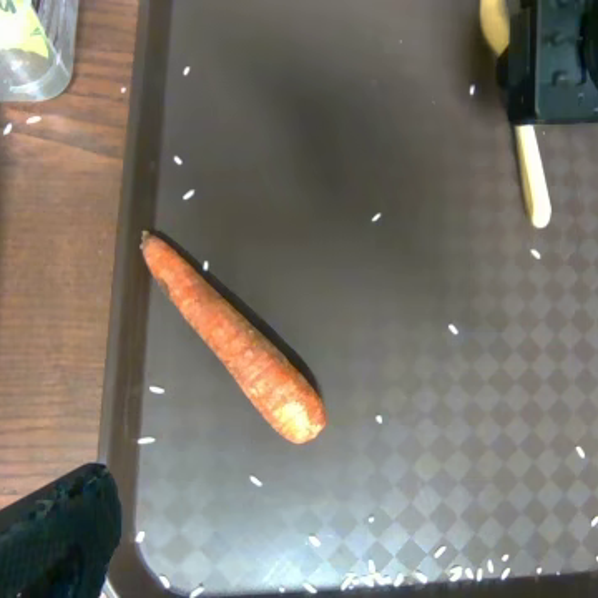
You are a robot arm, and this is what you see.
What's the distance to the tray at pixel [316, 102] from the camera position?
Answer: 0.309 m
What width must the gripper clear to close on the carrot at pixel [279, 391]?
Answer: 0.022 m
Longest side of the carrot at pixel [279, 391] — how long?
Answer: 0.133 m
How distant is the tray at pixel [316, 102] from the carrot at pixel [279, 391]?
Answer: 0.167 m
